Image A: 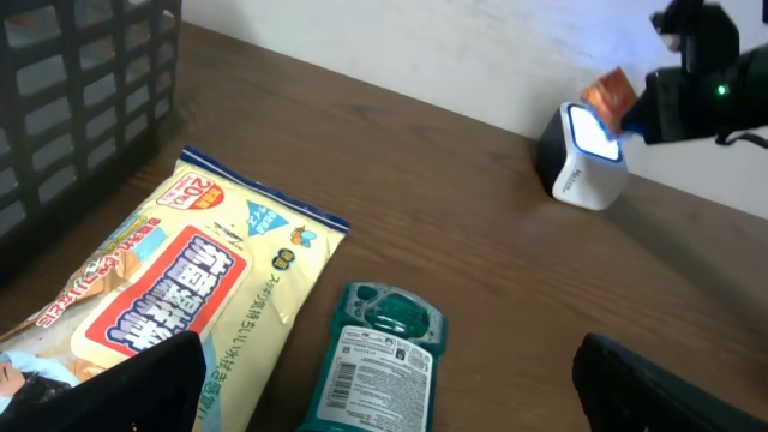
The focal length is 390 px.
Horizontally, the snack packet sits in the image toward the left.
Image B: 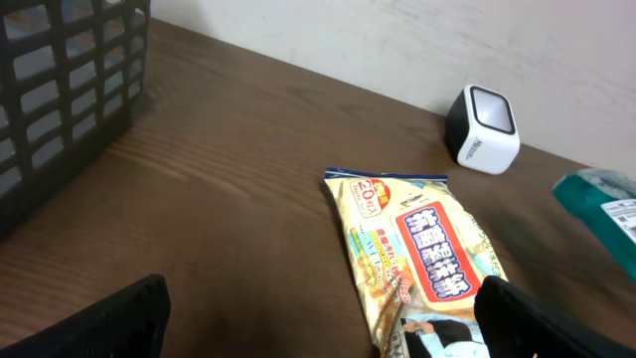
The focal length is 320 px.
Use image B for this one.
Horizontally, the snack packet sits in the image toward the right.
